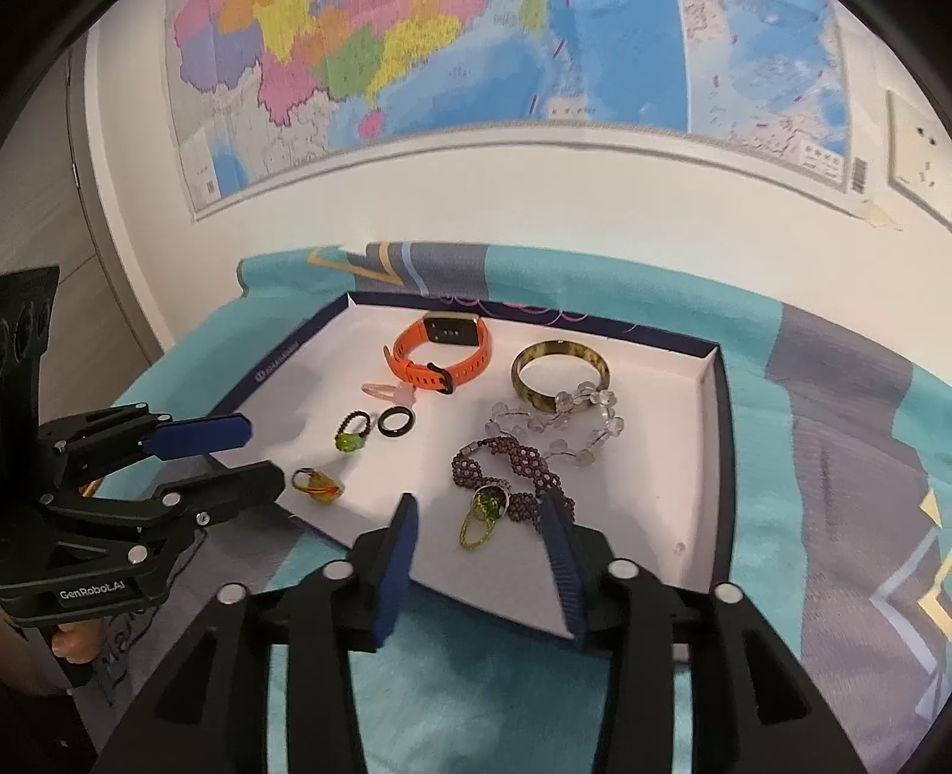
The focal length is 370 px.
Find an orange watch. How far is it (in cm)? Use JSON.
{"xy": [438, 326], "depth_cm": 25.5}
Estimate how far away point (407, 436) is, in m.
0.21
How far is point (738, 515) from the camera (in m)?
0.14
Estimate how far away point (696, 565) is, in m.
0.13
